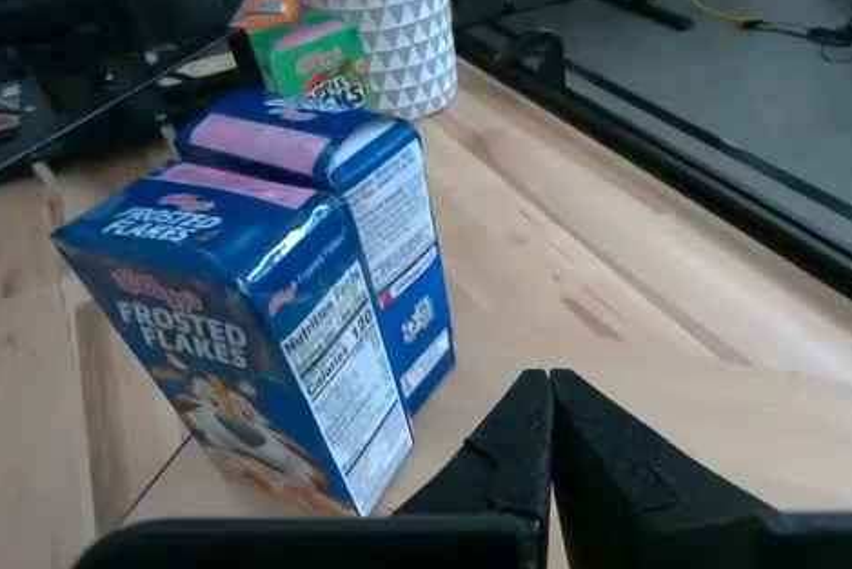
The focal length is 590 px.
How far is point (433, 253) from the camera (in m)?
0.229
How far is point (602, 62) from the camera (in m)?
2.721
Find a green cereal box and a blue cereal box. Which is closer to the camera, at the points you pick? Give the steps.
Green cereal box: pixel (315, 57), depth ≈ 40.7 cm
Blue cereal box: pixel (215, 255), depth ≈ 14.8 cm
Compare the depths: 14.8 < 40.7
Answer: blue cereal box
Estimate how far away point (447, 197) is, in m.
0.460
